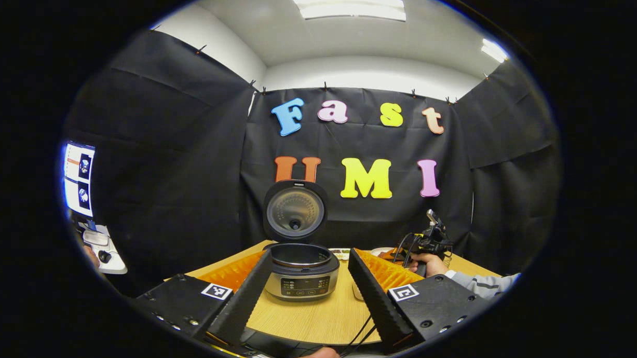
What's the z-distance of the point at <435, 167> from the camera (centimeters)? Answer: About 93.0 cm from the camera.
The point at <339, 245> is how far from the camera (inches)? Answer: The point at <339, 245> sits about 37.3 in away.
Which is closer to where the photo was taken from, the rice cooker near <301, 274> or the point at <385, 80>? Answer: The rice cooker near <301, 274> is in front.
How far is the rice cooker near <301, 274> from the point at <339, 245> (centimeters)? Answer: Estimated: 69.6 cm.
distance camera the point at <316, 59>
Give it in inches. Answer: Somewhere near 61.1 in.
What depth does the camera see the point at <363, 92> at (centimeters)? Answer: About 108.3 cm.
